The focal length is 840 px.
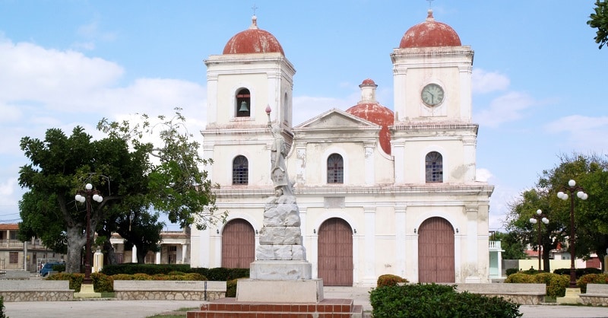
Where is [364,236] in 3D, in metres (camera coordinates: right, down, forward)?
(2.76, 3.56, 38.25)

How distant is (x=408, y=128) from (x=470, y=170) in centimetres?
337

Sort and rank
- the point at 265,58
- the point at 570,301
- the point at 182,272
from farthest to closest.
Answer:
the point at 265,58 → the point at 182,272 → the point at 570,301

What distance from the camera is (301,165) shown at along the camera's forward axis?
128ft

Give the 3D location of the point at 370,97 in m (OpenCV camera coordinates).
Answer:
(3.75, -3.45, 47.25)

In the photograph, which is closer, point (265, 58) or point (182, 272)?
point (182, 272)

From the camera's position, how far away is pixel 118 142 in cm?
3647

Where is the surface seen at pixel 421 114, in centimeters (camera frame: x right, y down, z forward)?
(540, -204, 3847)

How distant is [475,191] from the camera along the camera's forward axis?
37.3 metres

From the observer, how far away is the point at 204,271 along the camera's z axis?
122ft

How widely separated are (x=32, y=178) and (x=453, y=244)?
18.5 meters

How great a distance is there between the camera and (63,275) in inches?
1168

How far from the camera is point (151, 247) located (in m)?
48.7

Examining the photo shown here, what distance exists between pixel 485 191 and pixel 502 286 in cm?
1099

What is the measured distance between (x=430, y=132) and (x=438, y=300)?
2471 centimetres

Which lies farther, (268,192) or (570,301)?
(268,192)

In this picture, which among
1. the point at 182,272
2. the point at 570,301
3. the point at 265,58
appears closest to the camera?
the point at 570,301

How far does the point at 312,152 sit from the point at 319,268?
17.6 feet

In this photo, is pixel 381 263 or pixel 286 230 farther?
pixel 381 263

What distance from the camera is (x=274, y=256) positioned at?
63.3 feet

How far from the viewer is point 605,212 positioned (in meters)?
40.8

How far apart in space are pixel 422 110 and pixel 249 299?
21436mm

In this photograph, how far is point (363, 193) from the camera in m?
38.4
